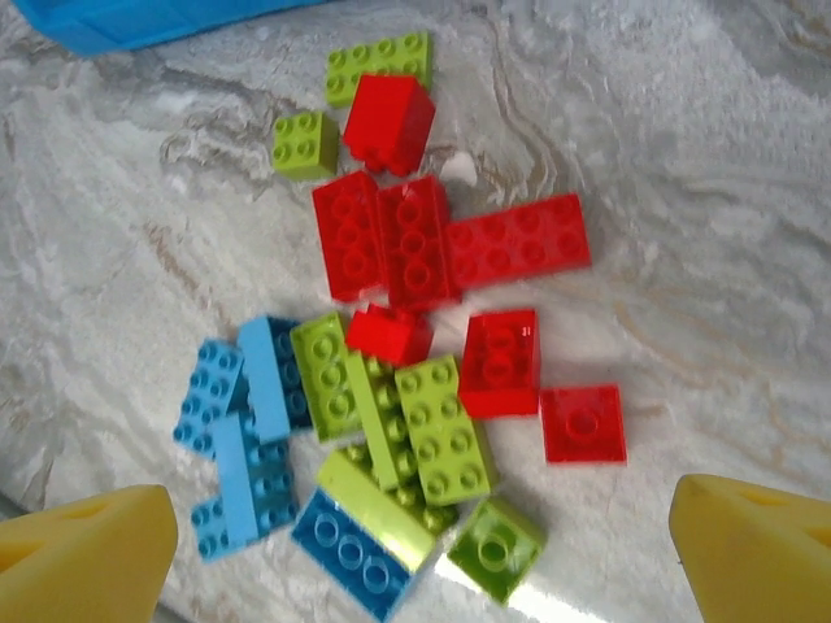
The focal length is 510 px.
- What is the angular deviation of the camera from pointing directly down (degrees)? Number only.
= 23
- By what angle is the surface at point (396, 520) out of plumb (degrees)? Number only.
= 89
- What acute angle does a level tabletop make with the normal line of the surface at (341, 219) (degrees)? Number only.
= 87
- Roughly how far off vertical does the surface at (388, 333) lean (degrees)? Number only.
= 89
